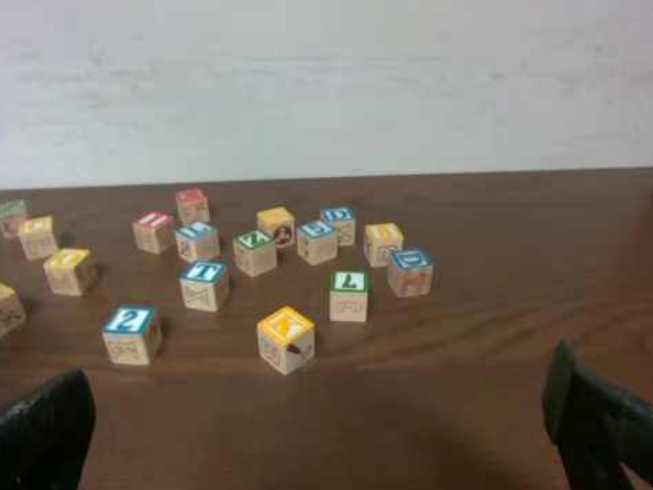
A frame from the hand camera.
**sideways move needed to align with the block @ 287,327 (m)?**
left 0.021

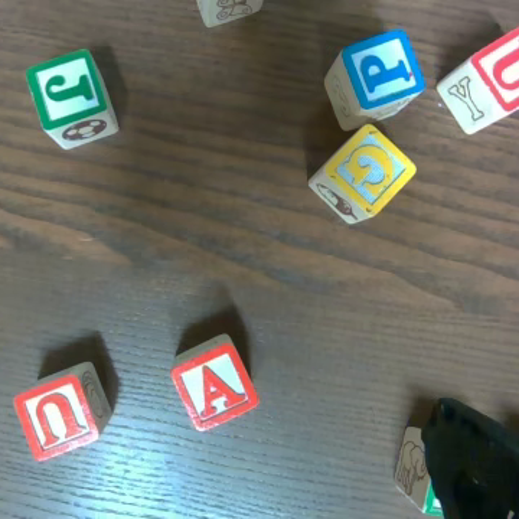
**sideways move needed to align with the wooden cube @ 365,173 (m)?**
right 0.076

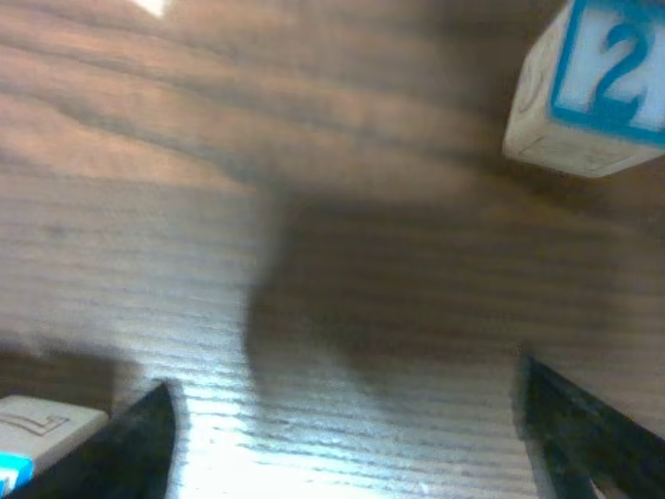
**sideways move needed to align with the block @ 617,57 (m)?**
right 0.059

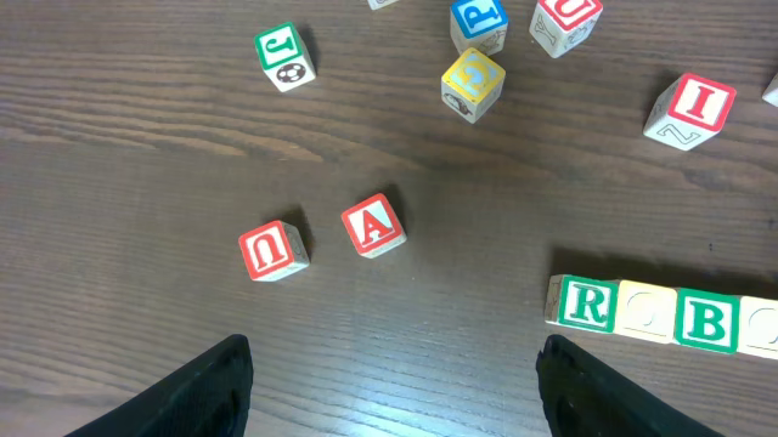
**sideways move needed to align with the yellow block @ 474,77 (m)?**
right 0.053

